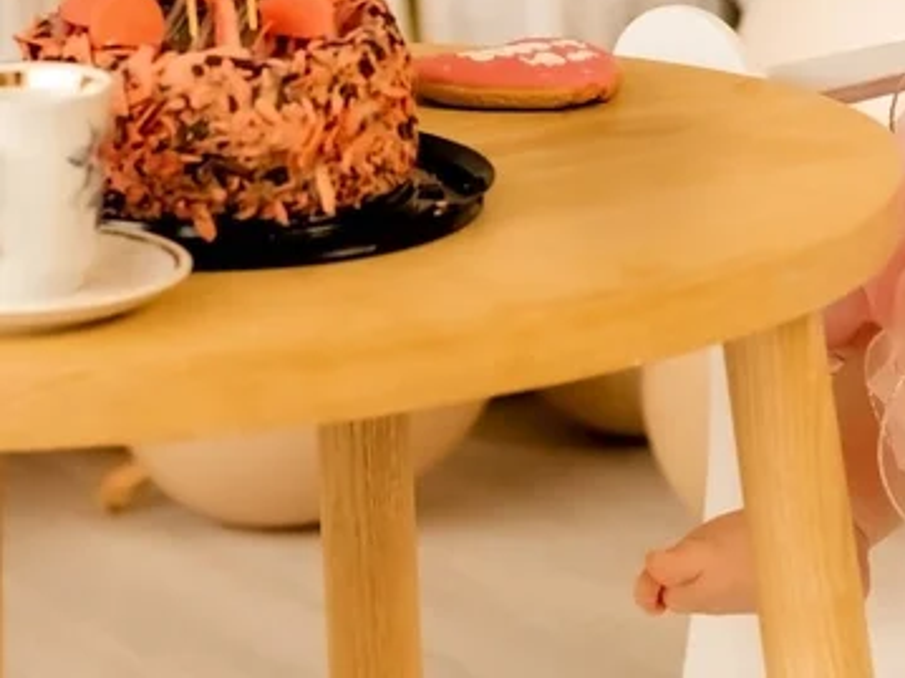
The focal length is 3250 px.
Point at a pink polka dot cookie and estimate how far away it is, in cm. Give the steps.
Position in the image: (520, 76)
Edges: (417, 81), (618, 71)
Span in pixels = √((618 - 417)² + (81 - 71)²) = 201 px
True span ≈ 9.6 cm
Distance from the camera = focal length × true span / span in pixels = 3250 × 9.6 / 201 = 155.2 cm
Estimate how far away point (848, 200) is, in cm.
133.7
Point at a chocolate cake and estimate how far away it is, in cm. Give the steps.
Position in the image: (245, 104)
Edges: (23, 49), (417, 129)
Span in pixels = √((417 - 23)² + (129 - 49)²) = 402 px
True span ≈ 15.9 cm
Distance from the camera = focal length × true span / span in pixels = 3250 × 15.9 / 402 = 128.5 cm
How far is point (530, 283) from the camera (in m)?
1.233
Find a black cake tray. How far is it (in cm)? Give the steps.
Position in the image: (356, 228)
Edges: (195, 260), (492, 182)
Span in pixels = √((492 - 195)² + (260 - 182)²) = 307 px
True span ≈ 12.2 cm
Distance from the camera = focal length × true span / span in pixels = 3250 × 12.2 / 307 = 129.2 cm
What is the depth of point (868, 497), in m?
1.625
